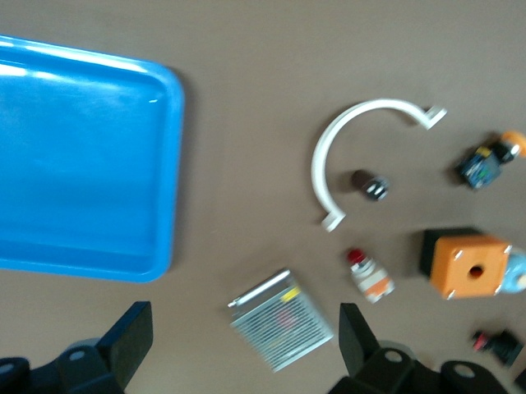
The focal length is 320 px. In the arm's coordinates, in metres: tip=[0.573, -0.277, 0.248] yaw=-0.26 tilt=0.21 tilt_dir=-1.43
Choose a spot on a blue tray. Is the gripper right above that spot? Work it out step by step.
Blue tray: at (92, 121)
Going straight down, the gripper lands at: (240, 193)
Error right in the image: about -0.168 m
Error up in the image: about 0.096 m
Image right, in the arm's axes = (cos(yaw), sin(yaw)) = (cos(-0.26), sin(-0.26)) = (0.966, -0.257)
Image up, in the arm's axes = (-sin(yaw), cos(yaw)) = (0.257, 0.966)
Move = error right * image right + error up * image up = -0.168 * (0.966, -0.257) + 0.096 * (0.257, 0.966) = (-0.138, 0.136) m
Target = tip + move = (0.573, -0.277) + (-0.138, 0.136) = (0.435, -0.141) m
Length of the move = sqrt((-0.138)^2 + 0.136^2) = 0.194 m
Lined up (within 0.02 m)? 0.194 >= 0.02, so no
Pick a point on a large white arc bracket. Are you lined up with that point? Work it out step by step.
Large white arc bracket: at (428, 119)
Going straight down, the gripper lands at: (240, 193)
Error right in the image: about 0.224 m
Error up in the image: about 0.090 m
Image right, in the arm's axes = (cos(yaw), sin(yaw)) = (cos(-0.26), sin(-0.26)) = (0.966, -0.257)
Image up, in the arm's axes = (-sin(yaw), cos(yaw)) = (0.257, 0.966)
Move = error right * image right + error up * image up = 0.224 * (0.966, -0.257) + 0.090 * (0.257, 0.966) = (0.240, 0.029) m
Target = tip + move = (0.573, -0.277) + (0.240, 0.029) = (0.813, -0.248) m
Length of the move = sqrt(0.240^2 + 0.029^2) = 0.242 m
Lined up (within 0.02 m)? 0.242 >= 0.02, so no
